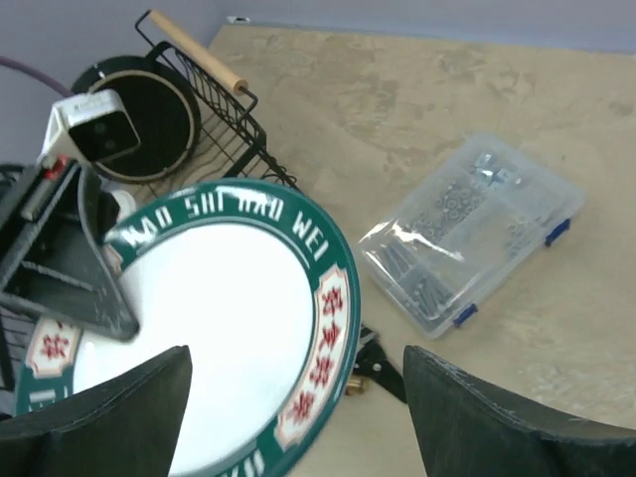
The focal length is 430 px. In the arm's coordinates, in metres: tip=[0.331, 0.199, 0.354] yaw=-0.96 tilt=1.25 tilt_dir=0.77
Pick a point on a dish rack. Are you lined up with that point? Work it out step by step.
Dish rack: pixel (247, 154)
Spot straight below the gripper: (344, 376)
Error right in the image ≈ -0.139 m
Error up in the image ≈ 0.266 m
Image right, in the arm's axes = (cos(yaw), sin(yaw)) = (cos(-0.96), sin(-0.96)) = (0.574, -0.819)
Image up, in the arm's axes = (-sin(yaw), cos(yaw)) = (0.819, 0.574)
Move = error right * image right + error up * image up = -0.139 * (0.574, -0.819) + 0.266 * (0.819, 0.574) = (0.138, 0.267) m
New position = tip + move = (0.331, 0.199) + (0.138, 0.267) = (0.469, 0.466) m
Distance to move = sqrt(0.138^2 + 0.267^2) = 0.301 m
Lined up (within 0.02 m)? 0.301 >= 0.02, so no
